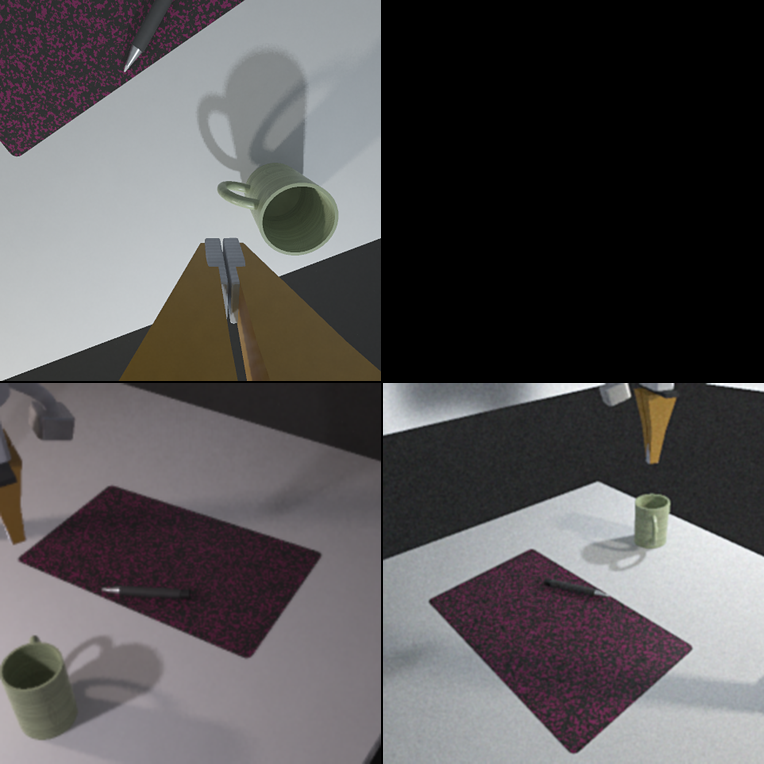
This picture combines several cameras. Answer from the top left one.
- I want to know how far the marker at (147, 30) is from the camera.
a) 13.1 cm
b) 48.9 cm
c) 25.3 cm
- c) 25.3 cm
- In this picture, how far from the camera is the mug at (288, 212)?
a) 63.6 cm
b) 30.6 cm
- b) 30.6 cm
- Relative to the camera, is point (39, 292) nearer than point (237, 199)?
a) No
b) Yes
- a) No
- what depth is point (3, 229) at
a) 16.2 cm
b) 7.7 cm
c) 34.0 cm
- c) 34.0 cm
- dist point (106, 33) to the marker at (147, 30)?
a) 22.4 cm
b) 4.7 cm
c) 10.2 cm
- b) 4.7 cm
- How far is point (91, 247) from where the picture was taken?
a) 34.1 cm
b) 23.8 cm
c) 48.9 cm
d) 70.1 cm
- a) 34.1 cm
